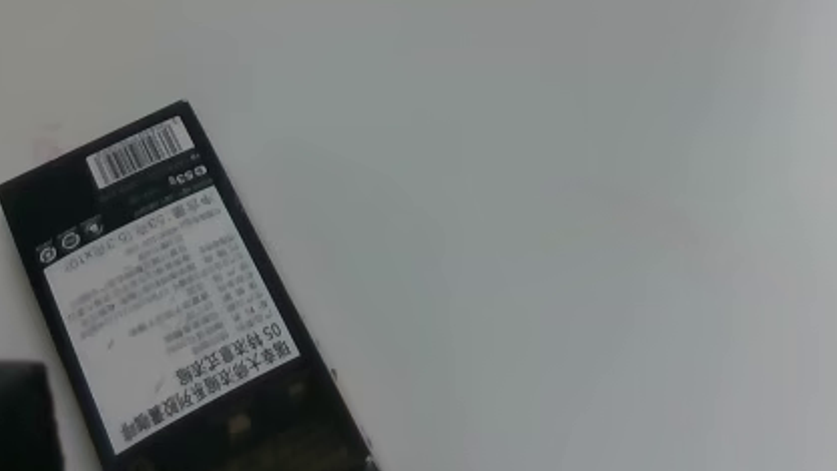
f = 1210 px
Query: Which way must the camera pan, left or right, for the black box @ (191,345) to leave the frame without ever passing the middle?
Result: Right.
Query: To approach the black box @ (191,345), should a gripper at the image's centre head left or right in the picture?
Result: Left.
